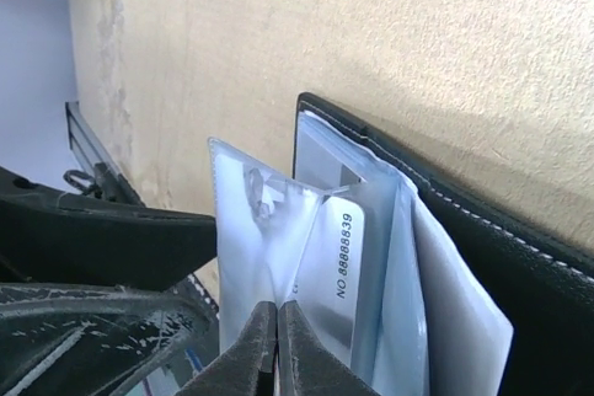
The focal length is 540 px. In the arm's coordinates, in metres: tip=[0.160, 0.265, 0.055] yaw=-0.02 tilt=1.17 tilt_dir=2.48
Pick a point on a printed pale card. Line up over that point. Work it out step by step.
Printed pale card: pixel (342, 274)
Where the gripper would land: (406, 283)
Error right in the picture ≈ 0.014 m, after correcting for the viewing angle (in raw pixels, the point is left of the landing spot)
Error up in the picture ≈ 0.012 m
Picture right, in the arm's axes = (cos(yaw), sin(yaw)) = (cos(-0.02), sin(-0.02)) = (1.000, -0.020)
Picture up, in the arm's axes = (-sin(yaw), cos(yaw)) = (0.020, 1.000)
Move = error right × picture right + error up × picture up = 0.014 × (1.000, -0.020) + 0.012 × (0.020, 1.000) = (0.014, 0.012) m
Target = tip + move = (0.160, 0.265) + (0.014, 0.012) = (0.174, 0.277) m
Distance to move = √(0.014² + 0.012²) = 0.018 m
Lined up to begin with (within 0.02 m)? 0.018 < 0.02, so yes
